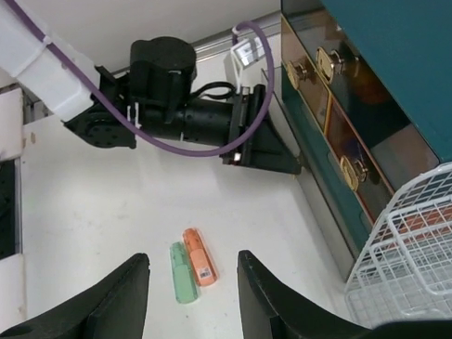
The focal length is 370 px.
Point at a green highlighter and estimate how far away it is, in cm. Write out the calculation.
Location: (187, 293)
Edge pixels: (176, 242), (188, 302)
Span in pixels = √((188 - 176)² + (302 - 242)²) = 61 px
True span ≈ 8.4 cm
Depth = focal length × true span / span in pixels = 370 × 8.4 / 61 = 51.0 cm
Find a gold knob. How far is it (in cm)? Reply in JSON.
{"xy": [354, 168], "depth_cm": 36.9}
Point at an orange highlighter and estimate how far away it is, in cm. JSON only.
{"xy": [200, 261], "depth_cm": 47.6}
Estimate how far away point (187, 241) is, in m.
0.501
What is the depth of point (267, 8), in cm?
78.7
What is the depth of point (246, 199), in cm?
52.7
